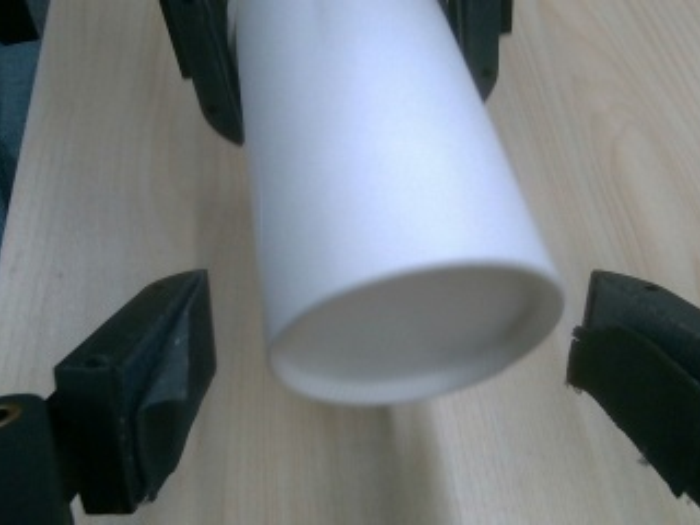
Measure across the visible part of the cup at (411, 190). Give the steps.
True size ≈ 5.1 cm
Opposite edges: (253, 209), (514, 178)
Apparent size = √((514 − 253)² + (209 − 178)²) = 263 px
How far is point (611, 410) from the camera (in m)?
0.087
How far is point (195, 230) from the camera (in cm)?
17.1
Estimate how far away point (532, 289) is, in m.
0.085
